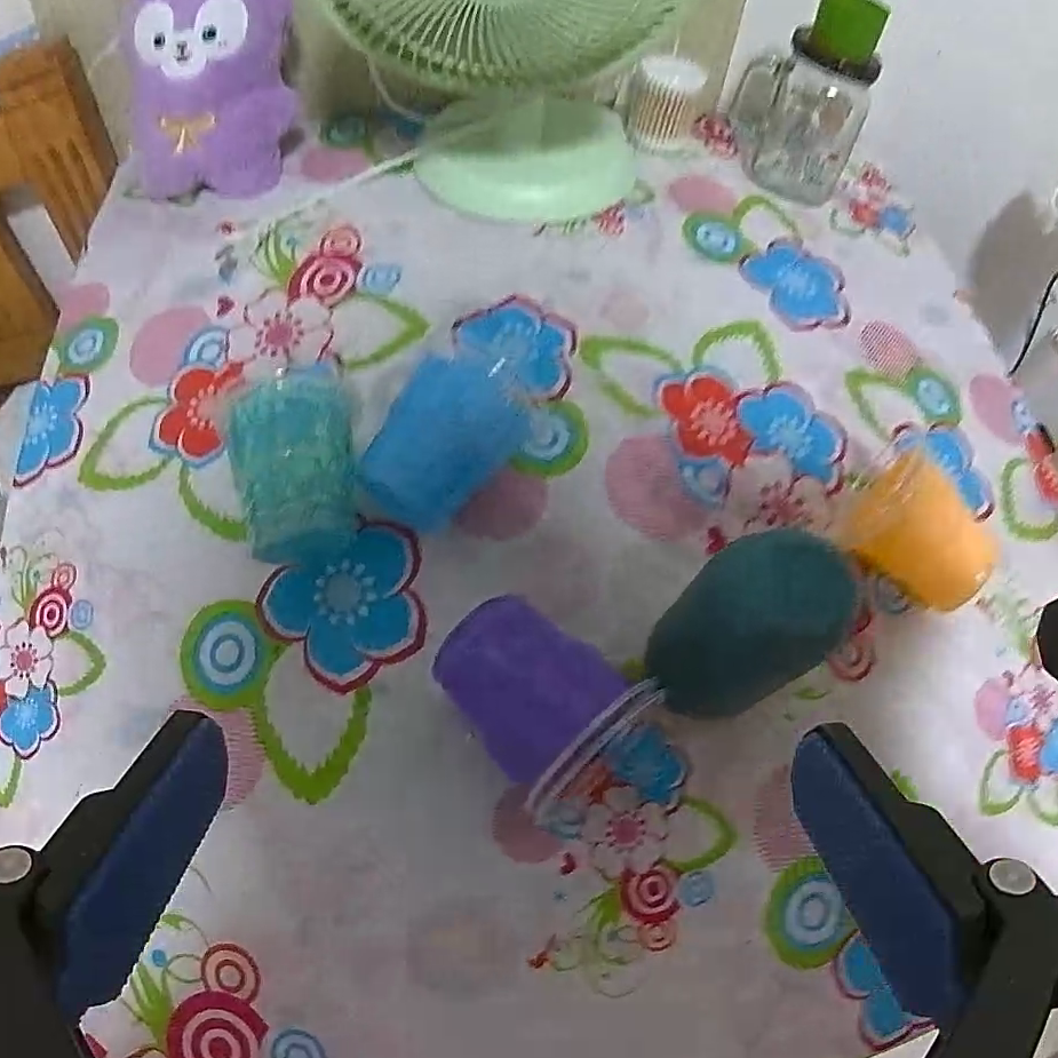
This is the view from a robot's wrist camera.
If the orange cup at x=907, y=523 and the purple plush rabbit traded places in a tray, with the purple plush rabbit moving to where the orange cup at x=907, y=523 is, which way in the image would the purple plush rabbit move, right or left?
right
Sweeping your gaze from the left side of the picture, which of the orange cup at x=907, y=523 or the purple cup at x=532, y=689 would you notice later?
the orange cup
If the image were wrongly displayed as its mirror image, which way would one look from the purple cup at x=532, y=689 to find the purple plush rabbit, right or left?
right
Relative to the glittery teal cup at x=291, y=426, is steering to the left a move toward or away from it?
toward
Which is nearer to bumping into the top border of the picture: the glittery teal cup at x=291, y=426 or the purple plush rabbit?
the purple plush rabbit
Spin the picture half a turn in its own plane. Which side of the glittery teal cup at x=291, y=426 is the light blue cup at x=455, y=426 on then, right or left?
left
